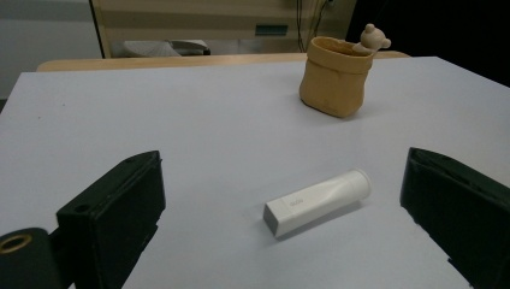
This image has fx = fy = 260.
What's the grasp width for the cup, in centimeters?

7.3 cm.

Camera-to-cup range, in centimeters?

30.2 cm.

